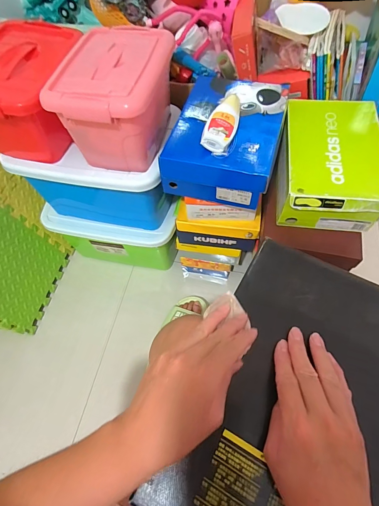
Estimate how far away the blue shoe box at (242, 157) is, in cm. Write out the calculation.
Opposite edges: (236, 81), (213, 202)
True size ≈ 26.0 cm
Apparent size = √((236 − 213)² + (202 − 81)²) = 123 px
Focal length ≈ 300 px
Depth = focal length × true size / apparent size = 300 × 26.0 / 123 = 63.4 cm
